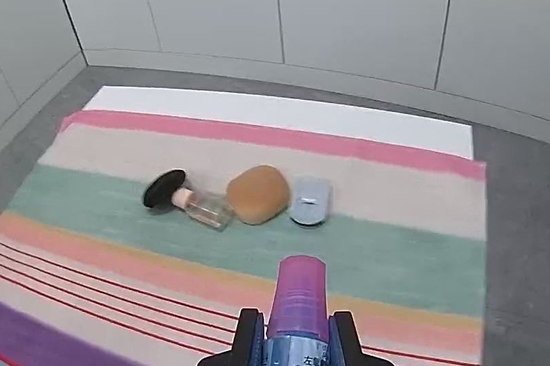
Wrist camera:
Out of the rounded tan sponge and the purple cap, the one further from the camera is the rounded tan sponge.
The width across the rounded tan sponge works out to 6.0 cm.
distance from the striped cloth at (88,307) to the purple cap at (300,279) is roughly 31.7 cm
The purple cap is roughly 1.5 cm across.
